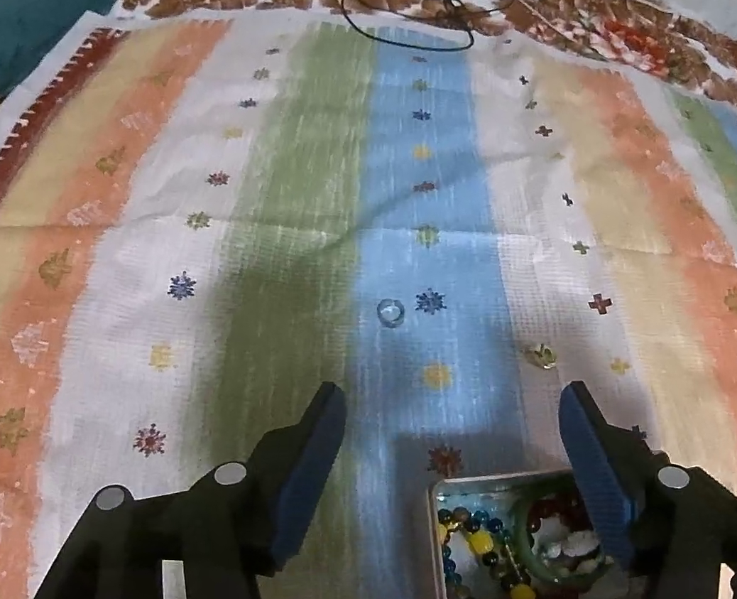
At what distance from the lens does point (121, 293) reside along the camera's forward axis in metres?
0.299

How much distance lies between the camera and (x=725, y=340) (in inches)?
12.34

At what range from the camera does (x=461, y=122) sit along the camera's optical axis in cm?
44.0

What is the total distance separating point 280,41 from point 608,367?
21.49 inches

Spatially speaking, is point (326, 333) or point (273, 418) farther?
point (326, 333)

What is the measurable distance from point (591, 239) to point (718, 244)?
197mm

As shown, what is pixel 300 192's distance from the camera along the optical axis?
0.368 m

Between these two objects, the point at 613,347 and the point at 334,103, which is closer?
the point at 613,347

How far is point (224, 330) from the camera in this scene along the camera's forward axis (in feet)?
0.963

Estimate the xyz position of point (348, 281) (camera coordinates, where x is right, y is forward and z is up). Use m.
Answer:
(-0.015, 0.324, 0.013)

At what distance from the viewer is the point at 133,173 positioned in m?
0.369

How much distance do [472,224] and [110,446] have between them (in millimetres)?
327

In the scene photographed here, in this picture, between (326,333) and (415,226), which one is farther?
(415,226)

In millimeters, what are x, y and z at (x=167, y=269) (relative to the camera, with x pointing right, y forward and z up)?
(-158, 314, 21)

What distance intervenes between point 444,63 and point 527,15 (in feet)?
0.917

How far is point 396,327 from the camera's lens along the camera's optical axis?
307 millimetres

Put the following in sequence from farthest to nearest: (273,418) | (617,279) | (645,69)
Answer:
(645,69) → (617,279) → (273,418)

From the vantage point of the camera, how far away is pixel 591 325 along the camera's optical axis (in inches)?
12.29

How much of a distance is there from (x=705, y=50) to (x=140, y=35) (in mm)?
1105

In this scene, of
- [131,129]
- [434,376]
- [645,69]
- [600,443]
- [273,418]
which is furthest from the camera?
[645,69]

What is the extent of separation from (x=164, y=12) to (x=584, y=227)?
0.716 metres

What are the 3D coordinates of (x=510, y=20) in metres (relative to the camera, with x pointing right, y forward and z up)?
(0.220, 0.600, 0.472)

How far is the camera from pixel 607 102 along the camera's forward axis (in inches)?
20.11
